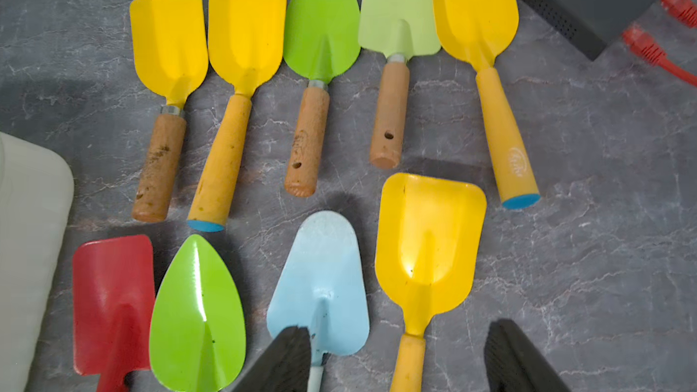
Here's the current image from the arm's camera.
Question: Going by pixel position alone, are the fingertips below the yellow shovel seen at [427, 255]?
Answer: yes

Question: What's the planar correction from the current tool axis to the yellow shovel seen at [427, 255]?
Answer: right: 0.7 inches / down: 2.8 inches

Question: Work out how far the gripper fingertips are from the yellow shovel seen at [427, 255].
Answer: about 5.6 inches

